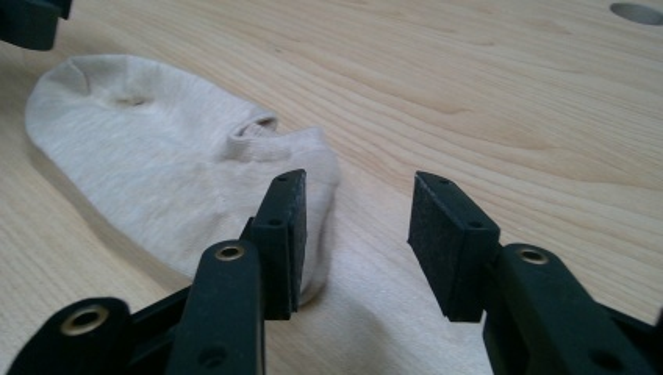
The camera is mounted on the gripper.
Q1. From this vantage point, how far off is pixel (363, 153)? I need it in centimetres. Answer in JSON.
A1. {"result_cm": 18}

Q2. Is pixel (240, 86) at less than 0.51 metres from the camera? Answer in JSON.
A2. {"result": true}

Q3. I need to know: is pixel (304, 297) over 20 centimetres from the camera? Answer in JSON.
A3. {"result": false}

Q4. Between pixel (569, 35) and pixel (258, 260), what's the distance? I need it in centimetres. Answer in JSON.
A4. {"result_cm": 34}

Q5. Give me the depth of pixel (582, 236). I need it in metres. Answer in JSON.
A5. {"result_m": 0.15}

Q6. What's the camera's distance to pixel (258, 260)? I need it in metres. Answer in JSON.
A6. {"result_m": 0.07}

